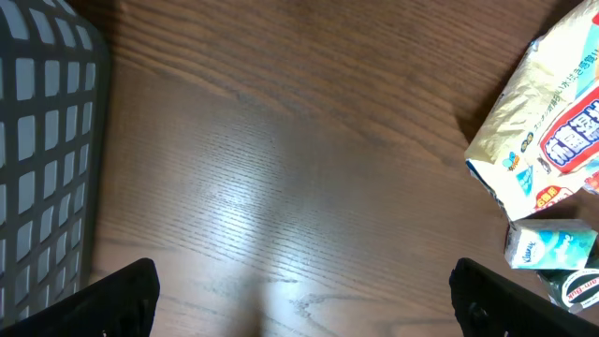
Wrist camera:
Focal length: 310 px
> How much left-right adjustment before the fingers are lined up with the packet at pixel (531,153)? Tell me briefly.
It's 0.202 m to the right.
